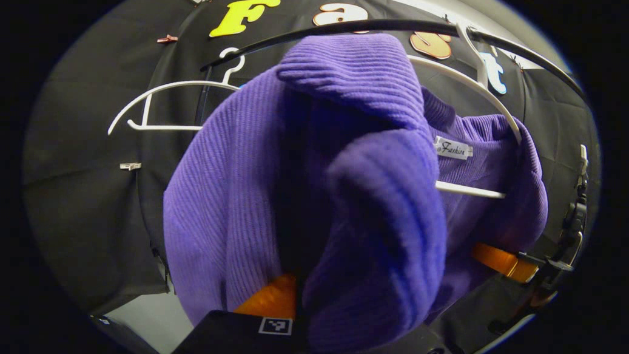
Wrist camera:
The estimated depth of the point at (209, 73) from the camera is 33.4 centimetres.
The point at (179, 207) is at a depth of 8.9 centimetres.
The z-distance from the camera to the point at (190, 54) is 57.3 centimetres.
Looking through the camera, the point at (219, 142) is about 8.6 centimetres away.
The image puts the point at (211, 66) at a depth of 32.2 centimetres.
In the real scene, the point at (209, 73) and the point at (190, 54) are separated by 54.8 centimetres, point to point.
In this image, the depth of the point at (178, 138) is roughly 63.0 centimetres.
